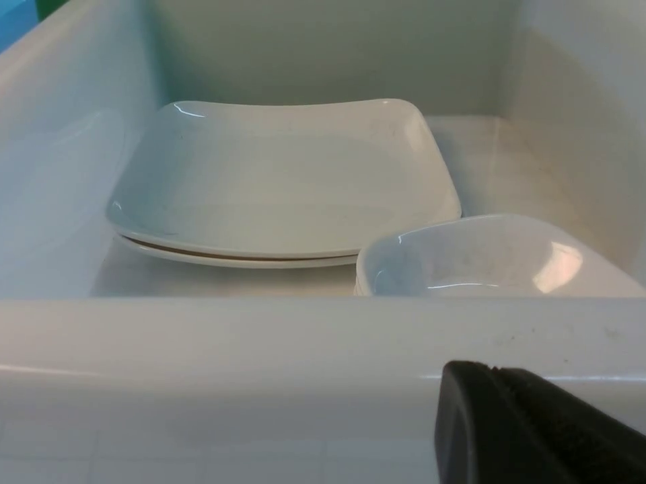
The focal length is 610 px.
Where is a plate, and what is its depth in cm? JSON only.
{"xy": [284, 182], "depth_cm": 47.0}
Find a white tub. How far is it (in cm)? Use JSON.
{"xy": [42, 380], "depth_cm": 12.5}
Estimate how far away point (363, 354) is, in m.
0.12
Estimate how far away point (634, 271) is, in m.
0.37
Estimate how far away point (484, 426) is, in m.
0.09
